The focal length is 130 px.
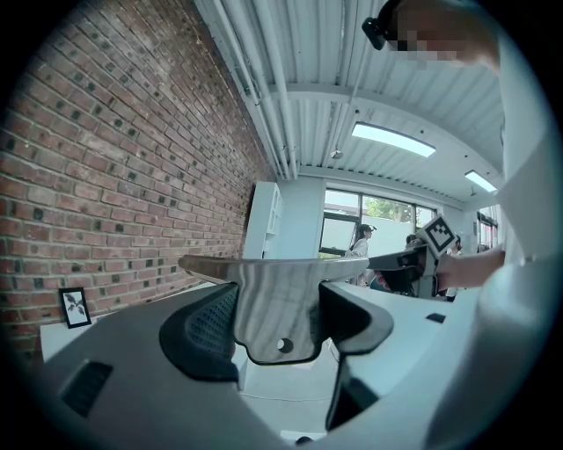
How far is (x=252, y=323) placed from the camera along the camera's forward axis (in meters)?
0.095

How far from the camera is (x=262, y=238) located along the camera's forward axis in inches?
61.57

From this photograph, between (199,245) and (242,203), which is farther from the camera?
(242,203)

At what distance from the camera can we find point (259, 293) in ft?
0.330

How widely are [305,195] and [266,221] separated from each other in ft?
5.114

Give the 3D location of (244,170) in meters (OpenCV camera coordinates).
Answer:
(-0.405, -0.582, 1.429)

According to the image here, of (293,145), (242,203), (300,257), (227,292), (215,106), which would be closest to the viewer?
(227,292)

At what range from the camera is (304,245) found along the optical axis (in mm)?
2691

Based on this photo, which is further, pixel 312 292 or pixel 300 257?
pixel 300 257

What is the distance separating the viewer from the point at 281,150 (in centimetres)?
181.5

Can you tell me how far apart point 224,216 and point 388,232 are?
3664mm

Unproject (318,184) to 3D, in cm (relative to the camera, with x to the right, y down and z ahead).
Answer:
(84.7, -85.1, 286.3)

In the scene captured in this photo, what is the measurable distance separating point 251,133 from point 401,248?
13.482 feet

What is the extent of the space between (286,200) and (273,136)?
1422 mm

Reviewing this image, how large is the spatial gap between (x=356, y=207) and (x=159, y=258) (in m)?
3.613

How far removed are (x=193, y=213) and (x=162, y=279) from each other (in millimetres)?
470

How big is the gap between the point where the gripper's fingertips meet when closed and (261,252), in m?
1.488

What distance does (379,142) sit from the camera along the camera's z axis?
1679 millimetres

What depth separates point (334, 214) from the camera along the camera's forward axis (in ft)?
10.014

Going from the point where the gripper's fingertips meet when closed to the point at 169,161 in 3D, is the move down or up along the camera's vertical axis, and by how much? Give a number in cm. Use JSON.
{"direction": "up", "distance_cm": 38.0}

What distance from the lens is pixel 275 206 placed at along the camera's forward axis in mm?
1846

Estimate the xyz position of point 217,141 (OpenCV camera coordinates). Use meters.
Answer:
(-0.491, -0.634, 0.886)

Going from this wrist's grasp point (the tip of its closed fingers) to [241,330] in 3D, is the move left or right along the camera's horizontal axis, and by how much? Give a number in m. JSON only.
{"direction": "left", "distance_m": 0.041}

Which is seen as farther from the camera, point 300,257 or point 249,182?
point 300,257

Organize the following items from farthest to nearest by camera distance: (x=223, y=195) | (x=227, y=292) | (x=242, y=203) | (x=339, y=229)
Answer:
(x=339, y=229), (x=242, y=203), (x=223, y=195), (x=227, y=292)

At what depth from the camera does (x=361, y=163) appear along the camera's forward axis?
2.346m

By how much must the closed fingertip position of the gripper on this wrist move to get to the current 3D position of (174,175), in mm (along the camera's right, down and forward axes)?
(-606, -316, 498)
